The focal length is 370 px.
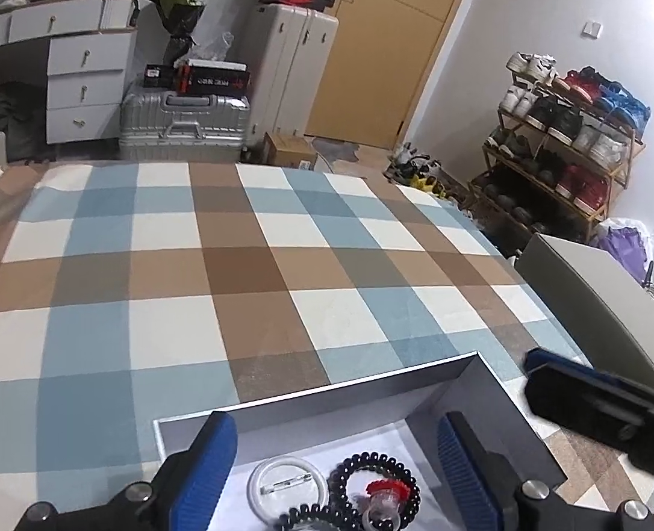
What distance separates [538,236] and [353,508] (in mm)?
499

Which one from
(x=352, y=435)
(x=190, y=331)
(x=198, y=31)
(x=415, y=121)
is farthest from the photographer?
(x=415, y=121)

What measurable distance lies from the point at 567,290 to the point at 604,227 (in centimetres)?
104.7

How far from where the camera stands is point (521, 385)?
289 millimetres

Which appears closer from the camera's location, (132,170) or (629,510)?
(629,510)

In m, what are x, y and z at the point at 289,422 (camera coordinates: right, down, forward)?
(-0.018, 0.072, 0.161)

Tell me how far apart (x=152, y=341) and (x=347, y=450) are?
0.470ft

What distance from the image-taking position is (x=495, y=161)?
1.75 metres

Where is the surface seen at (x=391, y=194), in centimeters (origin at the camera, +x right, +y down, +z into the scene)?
(9.5, -10.9, 54.8)

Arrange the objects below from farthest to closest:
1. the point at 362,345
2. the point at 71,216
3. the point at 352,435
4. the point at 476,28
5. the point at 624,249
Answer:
the point at 476,28 > the point at 624,249 > the point at 71,216 > the point at 362,345 > the point at 352,435

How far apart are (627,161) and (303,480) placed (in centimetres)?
161.2

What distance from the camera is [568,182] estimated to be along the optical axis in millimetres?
1244

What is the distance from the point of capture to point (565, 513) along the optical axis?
53 mm

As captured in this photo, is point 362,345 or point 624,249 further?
point 624,249

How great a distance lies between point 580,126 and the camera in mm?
1170

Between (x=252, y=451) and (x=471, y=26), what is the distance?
8.521 feet

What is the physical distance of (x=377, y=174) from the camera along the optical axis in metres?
1.98

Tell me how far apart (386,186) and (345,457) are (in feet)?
1.49

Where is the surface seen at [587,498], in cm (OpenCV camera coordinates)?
(21.4, 17.9, 20.0)

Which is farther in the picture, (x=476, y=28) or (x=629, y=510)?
(x=476, y=28)

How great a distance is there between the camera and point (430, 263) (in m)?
0.41

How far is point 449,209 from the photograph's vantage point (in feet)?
1.92

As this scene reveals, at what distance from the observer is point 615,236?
110.8 centimetres
